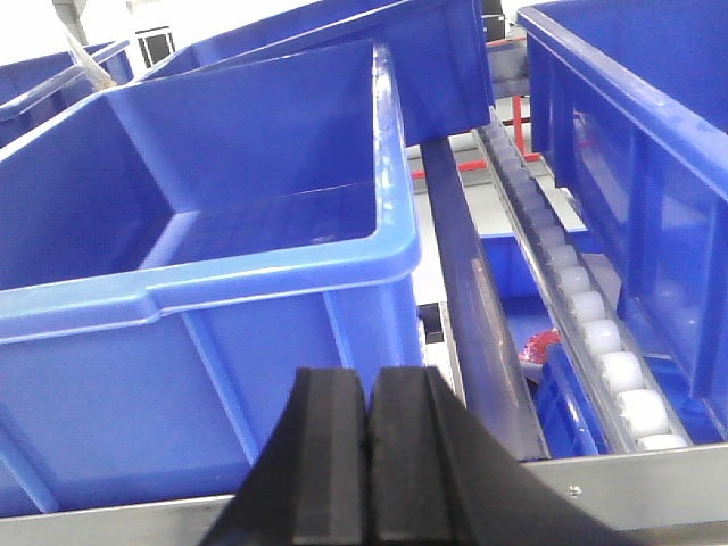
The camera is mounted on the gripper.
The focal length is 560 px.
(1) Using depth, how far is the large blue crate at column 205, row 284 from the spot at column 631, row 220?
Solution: 0.285 m
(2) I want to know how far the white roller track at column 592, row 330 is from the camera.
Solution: 0.419 m
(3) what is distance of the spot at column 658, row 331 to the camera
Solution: 0.385 m
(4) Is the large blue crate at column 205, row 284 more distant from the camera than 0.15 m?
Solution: yes
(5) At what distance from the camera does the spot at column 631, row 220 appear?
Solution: 0.382 m
